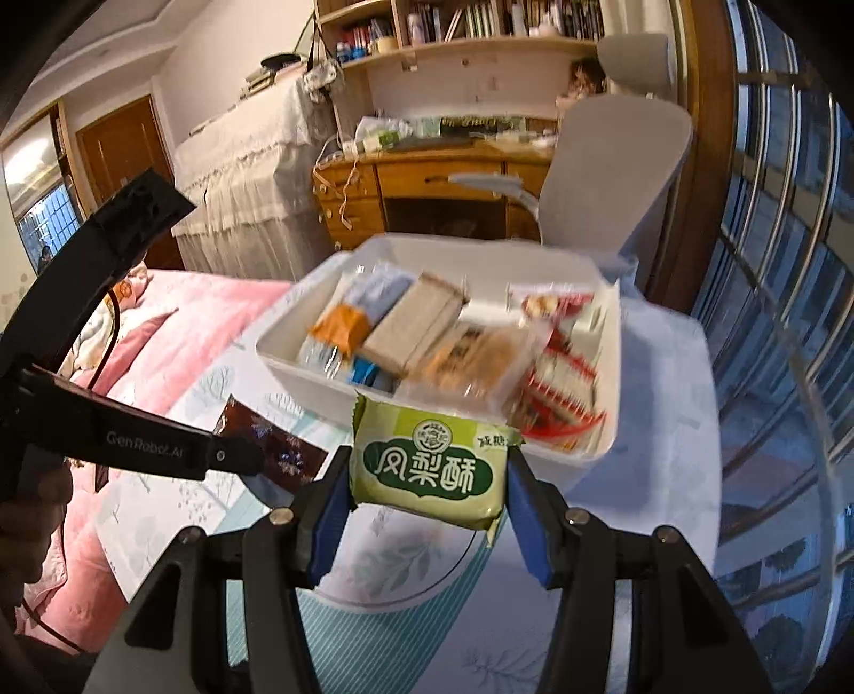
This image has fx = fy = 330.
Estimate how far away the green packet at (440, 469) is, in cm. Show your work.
Real size ≈ 5.5 cm
Edge pixels: (352, 446), (505, 487)
Apparent size = √((505 − 352)² + (487 − 446)²) = 158 px
Depth = focal length × real size ÷ apparent size = 330 × 5.5 ÷ 158 = 11.5 cm
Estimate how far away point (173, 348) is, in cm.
70.6
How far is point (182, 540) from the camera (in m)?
0.06
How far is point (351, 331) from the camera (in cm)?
28.5
